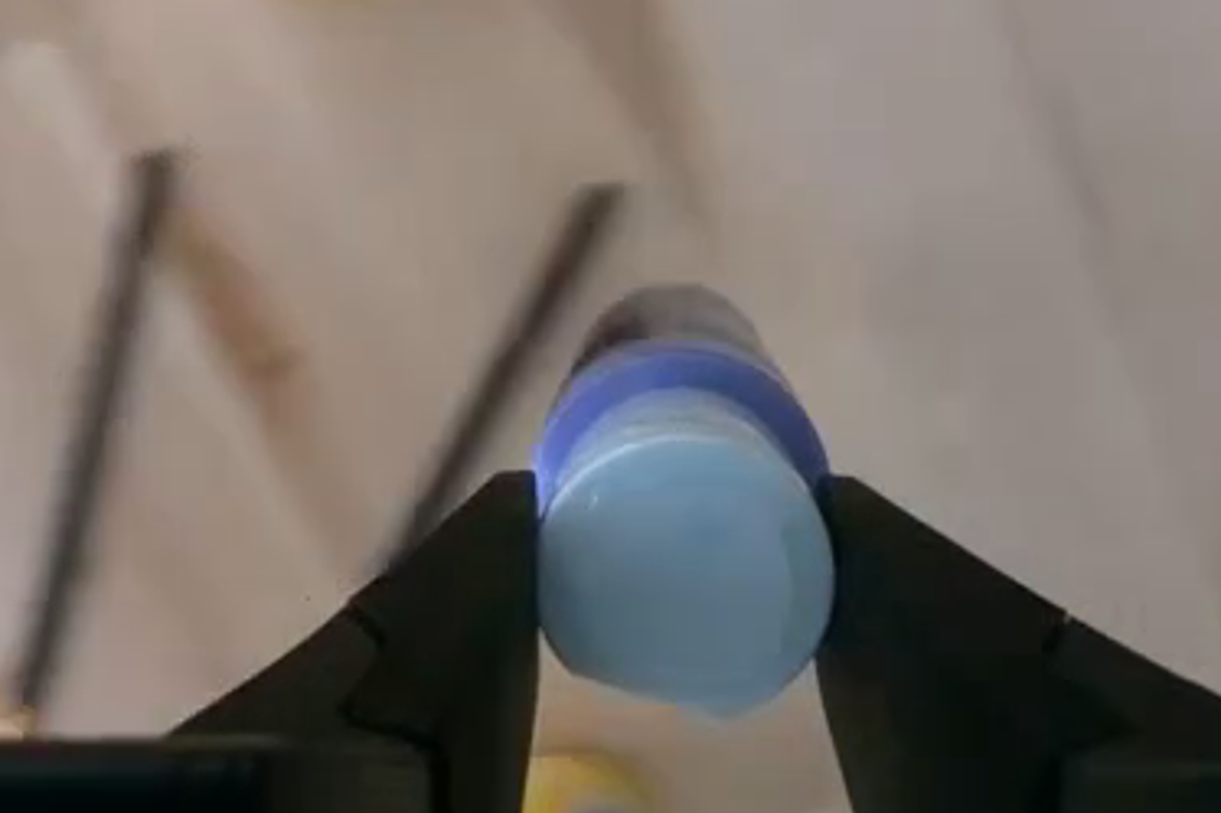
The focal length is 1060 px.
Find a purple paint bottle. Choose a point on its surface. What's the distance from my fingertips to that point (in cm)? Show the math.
Where the fingertips would meet: pixel (678, 547), depth ≈ 11.0 cm
Purple paint bottle: pixel (677, 540), depth ≈ 9.3 cm
Ahead = object depth - fingertip depth = 9.3 - 11.0 = -1.7 cm
Right of the fingertips ≈ -0.2 cm
Down from the fingertips ≈ -0.3 cm
Distance = sqrt(ahead^2 + right^2 + down^2) = sqrt((-1.7)^2 + (-0.2)^2 + (-0.3)^2) = 1.7 cm
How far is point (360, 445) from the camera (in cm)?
23.3
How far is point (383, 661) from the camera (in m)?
0.07
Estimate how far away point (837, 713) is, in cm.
9.4
